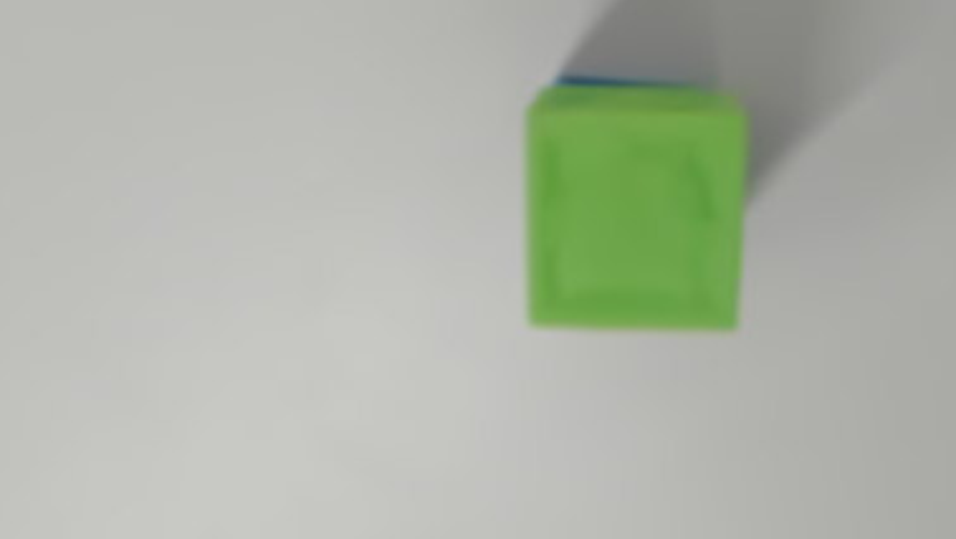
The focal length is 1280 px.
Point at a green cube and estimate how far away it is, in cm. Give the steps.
Pixel: (638, 168)
Endpoints: (529, 206), (742, 206)
Size in the image = 742 - 529 = 213 px
Real size: about 5.2 cm
Distance = focal length * real size / size in the image = 1280 * 5.2 / 213 = 31.2 cm
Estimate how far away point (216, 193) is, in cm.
42.0
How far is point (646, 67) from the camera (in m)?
0.41
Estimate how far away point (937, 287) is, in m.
0.42
